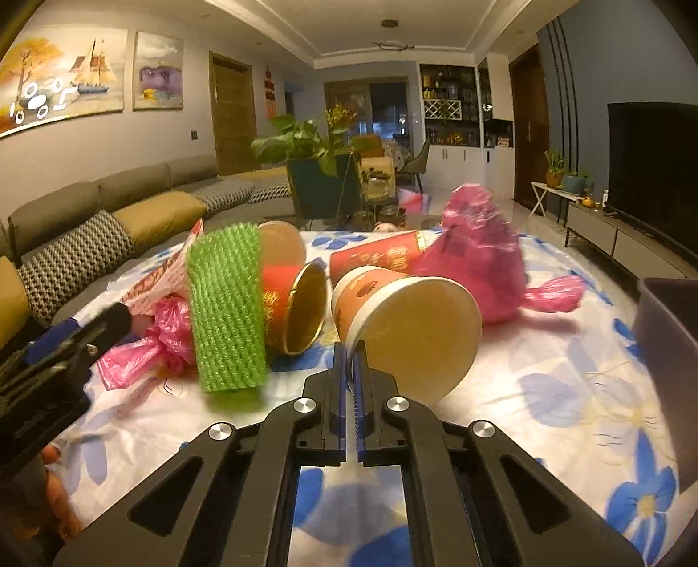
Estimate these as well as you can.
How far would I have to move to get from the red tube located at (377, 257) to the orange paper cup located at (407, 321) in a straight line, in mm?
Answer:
107mm or so.
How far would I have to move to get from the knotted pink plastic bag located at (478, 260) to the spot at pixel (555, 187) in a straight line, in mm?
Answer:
2711mm or so.
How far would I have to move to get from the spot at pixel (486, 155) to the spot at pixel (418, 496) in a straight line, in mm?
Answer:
4992mm or so.
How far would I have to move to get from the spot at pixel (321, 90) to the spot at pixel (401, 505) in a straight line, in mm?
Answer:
5426mm or so.
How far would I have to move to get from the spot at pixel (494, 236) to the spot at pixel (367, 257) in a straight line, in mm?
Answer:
104mm or so.
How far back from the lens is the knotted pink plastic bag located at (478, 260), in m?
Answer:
0.172m, roughly.
